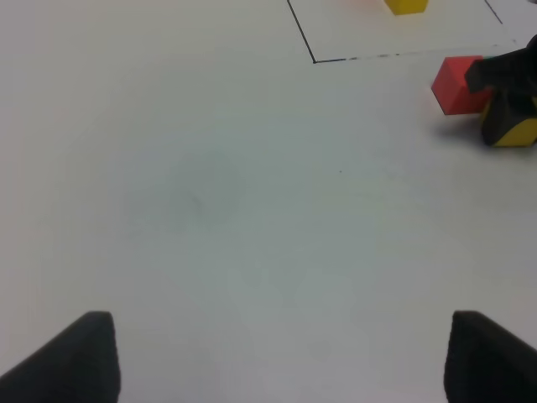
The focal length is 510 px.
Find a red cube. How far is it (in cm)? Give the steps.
Pixel: (456, 83)
Endpoints: (459, 56), (462, 113)
Apparent span = √((462 − 459)² + (113 − 56)²) = 57 px
Real span ≈ 5.2 cm
Depth = focal length × real span ÷ apparent span = 510 × 5.2 ÷ 57 = 46.5 cm
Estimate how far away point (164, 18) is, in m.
0.532
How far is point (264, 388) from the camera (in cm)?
32.5
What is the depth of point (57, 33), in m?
0.507
